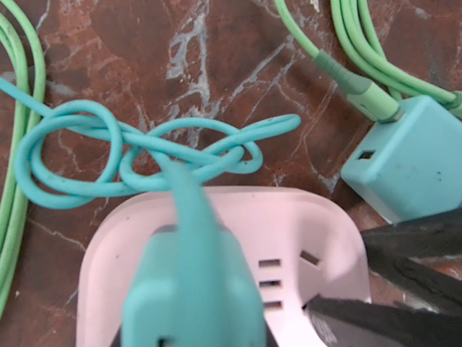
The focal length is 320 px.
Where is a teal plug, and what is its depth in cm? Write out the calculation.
Location: (193, 327)
Edge pixels: (127, 296), (259, 296)
Span in the image = 259 − 127 = 132 px
True span ≈ 2.4 cm
Distance = focal length × true span ÷ span in the image = 320 × 2.4 ÷ 132 = 5.8 cm
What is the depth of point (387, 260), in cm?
11.2
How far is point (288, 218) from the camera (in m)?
0.109
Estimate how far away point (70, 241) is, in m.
0.128
